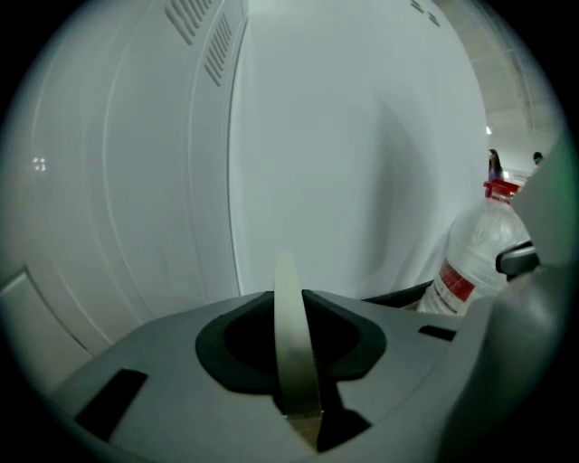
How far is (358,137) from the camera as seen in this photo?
7.83 inches

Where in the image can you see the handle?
(292, 344)

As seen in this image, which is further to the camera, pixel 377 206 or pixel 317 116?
pixel 377 206

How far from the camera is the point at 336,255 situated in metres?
0.277

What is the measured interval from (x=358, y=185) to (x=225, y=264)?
0.294 metres

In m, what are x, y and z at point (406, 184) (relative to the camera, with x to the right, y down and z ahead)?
(0.258, -0.097, 0.236)

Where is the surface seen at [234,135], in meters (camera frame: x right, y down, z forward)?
(-0.085, -0.149, 0.183)

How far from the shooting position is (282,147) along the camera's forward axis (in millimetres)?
197

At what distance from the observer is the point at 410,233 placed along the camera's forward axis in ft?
0.922

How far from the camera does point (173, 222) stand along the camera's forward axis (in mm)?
207

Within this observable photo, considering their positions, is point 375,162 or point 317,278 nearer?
point 375,162

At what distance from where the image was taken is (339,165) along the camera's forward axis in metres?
0.214

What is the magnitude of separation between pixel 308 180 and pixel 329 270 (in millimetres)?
197

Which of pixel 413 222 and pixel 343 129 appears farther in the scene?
pixel 413 222

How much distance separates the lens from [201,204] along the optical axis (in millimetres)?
207

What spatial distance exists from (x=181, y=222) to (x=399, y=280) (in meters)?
0.580

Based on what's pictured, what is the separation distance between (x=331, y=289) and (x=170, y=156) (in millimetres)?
430

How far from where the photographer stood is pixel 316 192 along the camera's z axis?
0.227 meters
